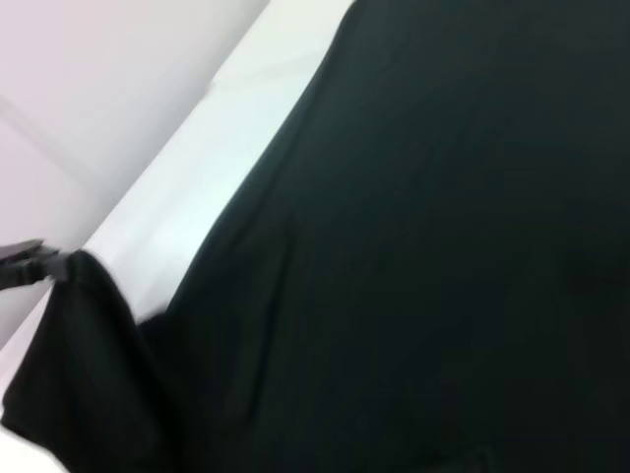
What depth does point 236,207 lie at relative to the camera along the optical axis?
23.58 inches

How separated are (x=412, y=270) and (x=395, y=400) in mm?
87

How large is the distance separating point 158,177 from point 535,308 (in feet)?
2.058

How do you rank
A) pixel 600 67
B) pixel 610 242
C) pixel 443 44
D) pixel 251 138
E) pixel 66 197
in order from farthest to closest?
pixel 66 197 > pixel 251 138 > pixel 443 44 > pixel 600 67 > pixel 610 242

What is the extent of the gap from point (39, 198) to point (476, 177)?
677mm

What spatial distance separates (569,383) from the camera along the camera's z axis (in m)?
0.279

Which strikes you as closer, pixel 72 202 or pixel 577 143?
pixel 577 143

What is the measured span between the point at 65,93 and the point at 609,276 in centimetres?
79.1

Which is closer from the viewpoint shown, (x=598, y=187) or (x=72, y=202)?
(x=598, y=187)

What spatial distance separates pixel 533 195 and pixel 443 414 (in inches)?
5.54

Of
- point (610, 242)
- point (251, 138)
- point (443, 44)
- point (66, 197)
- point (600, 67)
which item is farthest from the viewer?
point (66, 197)

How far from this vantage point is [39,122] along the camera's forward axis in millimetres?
843

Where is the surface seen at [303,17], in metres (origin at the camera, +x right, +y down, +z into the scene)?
(-0.025, -0.316, 0.859)

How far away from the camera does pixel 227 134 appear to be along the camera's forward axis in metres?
0.757

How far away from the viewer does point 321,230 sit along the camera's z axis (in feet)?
1.559

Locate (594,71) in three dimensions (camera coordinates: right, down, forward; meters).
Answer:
(0.178, -0.109, 0.393)

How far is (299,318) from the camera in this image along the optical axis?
42.2 cm

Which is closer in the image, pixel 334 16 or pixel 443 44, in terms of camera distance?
pixel 443 44

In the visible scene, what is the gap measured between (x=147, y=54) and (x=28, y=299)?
40.4 centimetres

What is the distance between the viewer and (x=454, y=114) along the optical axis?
462 millimetres

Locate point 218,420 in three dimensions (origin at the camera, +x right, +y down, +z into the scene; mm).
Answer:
(-71, 125, 412)

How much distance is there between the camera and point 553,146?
372mm

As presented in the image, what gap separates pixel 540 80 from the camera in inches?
16.60
